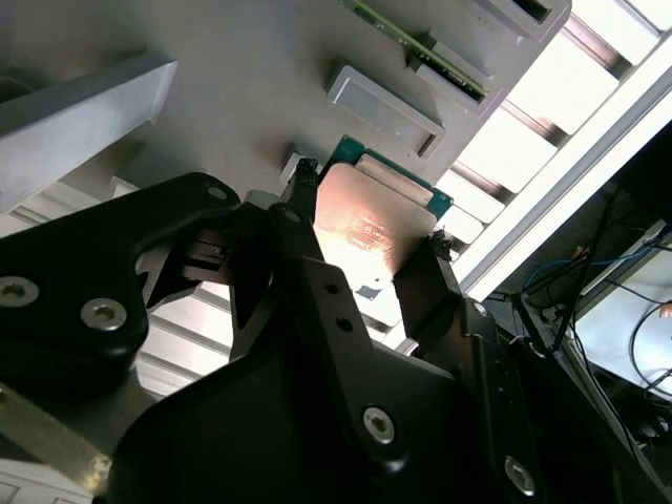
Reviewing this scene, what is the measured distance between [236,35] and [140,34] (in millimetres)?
44

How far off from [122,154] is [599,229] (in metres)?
1.276

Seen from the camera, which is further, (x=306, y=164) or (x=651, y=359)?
(x=651, y=359)

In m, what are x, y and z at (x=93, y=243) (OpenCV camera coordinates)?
(-0.044, -0.001, 0.075)

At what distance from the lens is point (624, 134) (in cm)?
21.4

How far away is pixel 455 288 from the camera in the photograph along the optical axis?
128 mm

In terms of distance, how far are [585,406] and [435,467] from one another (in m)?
0.049

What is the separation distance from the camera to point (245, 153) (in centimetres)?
21.8

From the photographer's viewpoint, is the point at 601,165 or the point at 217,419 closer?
the point at 217,419

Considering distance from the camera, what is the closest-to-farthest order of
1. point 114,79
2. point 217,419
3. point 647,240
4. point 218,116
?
point 217,419 → point 114,79 → point 218,116 → point 647,240

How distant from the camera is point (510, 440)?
0.072 meters

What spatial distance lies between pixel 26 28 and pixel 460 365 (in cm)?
23.2

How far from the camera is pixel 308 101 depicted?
20.2 cm

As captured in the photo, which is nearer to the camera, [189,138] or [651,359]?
[189,138]

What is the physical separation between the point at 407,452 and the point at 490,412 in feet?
0.075

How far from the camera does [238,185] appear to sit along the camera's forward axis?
0.227m

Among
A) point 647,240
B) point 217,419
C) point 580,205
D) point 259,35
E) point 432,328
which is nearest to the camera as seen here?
point 217,419

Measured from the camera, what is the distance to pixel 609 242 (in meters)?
1.183

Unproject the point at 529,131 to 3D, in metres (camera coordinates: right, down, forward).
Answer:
(0.101, -0.061, 0.214)

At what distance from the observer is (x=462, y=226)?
246mm

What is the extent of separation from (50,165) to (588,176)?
249 millimetres

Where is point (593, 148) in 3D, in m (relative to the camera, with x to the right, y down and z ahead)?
(0.138, -0.054, 0.219)

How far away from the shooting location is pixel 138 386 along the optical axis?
0.066 meters
